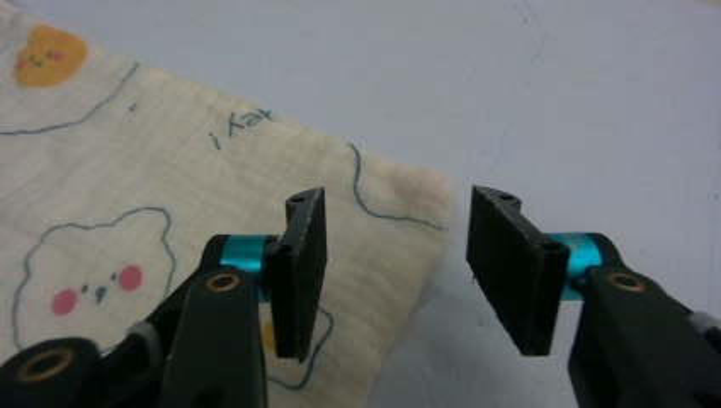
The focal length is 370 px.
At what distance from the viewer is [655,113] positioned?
0.143 m

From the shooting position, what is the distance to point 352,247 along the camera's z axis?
0.405 feet

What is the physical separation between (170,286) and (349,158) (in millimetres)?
75

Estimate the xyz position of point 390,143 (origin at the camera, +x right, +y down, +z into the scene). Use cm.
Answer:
(1.2, -2.3, 14.2)

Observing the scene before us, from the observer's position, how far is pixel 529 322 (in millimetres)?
71

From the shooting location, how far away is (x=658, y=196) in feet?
0.415

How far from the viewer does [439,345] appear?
0.355 feet

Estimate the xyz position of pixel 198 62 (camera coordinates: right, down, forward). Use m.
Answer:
(-0.074, -0.065, 0.168)

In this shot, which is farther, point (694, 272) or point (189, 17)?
point (189, 17)

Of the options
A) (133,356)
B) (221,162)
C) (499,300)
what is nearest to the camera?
(133,356)

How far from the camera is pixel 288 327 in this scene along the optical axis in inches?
2.80

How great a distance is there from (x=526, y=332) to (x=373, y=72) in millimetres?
123

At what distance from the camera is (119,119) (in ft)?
0.507

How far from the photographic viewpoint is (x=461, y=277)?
0.117m

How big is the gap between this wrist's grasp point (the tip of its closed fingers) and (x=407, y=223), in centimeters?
1.6

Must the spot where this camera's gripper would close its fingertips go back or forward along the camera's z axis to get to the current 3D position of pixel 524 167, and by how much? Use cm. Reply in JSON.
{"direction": "forward", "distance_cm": 2.2}

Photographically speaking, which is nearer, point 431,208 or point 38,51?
point 431,208

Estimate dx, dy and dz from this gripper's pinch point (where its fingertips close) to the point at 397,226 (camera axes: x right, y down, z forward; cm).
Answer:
(0.4, 0.1, 1.4)

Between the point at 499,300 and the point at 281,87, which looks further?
the point at 281,87

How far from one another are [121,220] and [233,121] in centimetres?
5.6

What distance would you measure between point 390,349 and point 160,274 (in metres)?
0.079

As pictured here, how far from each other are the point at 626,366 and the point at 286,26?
7.10 inches

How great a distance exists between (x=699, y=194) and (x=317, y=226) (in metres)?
0.132

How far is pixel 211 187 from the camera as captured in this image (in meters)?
0.137

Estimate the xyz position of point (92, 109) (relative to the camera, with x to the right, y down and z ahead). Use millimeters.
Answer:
(-115, -40, 158)

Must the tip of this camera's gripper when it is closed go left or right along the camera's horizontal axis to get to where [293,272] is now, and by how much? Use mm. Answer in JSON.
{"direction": "left", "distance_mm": 21}

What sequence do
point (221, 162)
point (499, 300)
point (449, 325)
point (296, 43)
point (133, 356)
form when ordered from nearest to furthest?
point (133, 356) → point (499, 300) → point (449, 325) → point (221, 162) → point (296, 43)
